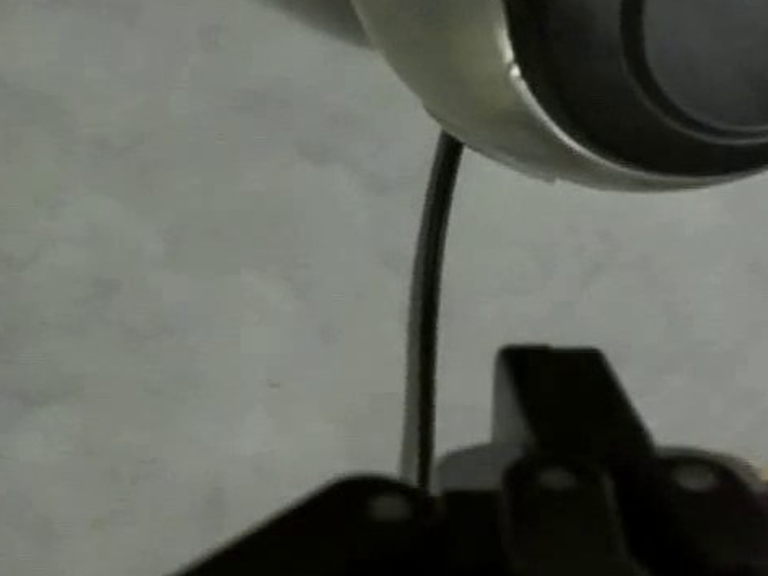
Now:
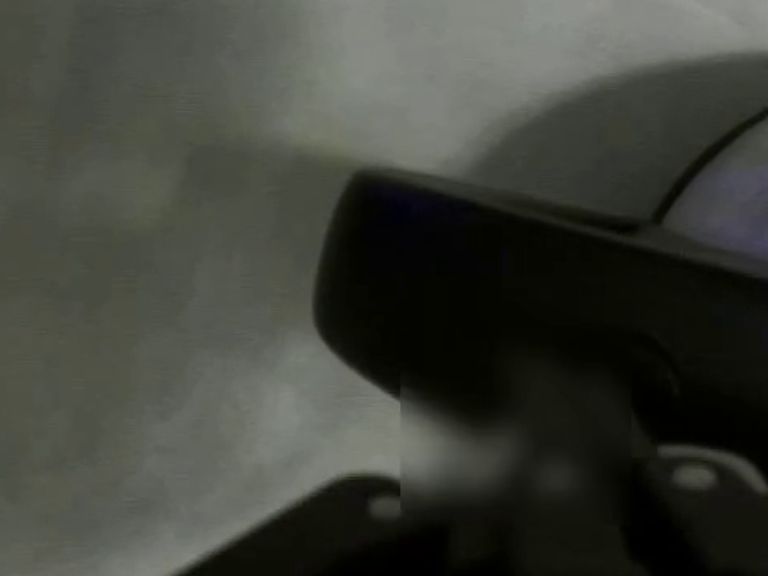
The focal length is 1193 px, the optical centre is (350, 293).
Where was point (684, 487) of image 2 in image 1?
on the gripper
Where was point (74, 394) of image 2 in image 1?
out of view
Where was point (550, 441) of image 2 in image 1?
on the gripper
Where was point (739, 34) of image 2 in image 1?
out of view
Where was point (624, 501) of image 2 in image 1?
on the gripper
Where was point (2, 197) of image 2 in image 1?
out of view
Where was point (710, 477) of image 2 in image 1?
on the gripper
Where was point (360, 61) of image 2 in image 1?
out of view
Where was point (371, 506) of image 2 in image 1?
on the gripper
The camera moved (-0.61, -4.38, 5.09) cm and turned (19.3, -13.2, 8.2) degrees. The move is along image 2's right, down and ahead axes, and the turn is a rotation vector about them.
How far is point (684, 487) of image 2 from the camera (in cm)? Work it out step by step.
Same point in image 1: it moves with the camera, so can't triangulate
Depth ≈ 12.6 cm
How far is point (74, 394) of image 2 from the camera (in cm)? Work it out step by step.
Same point in image 1: out of view, so can't triangulate
Depth ≈ 43.5 cm
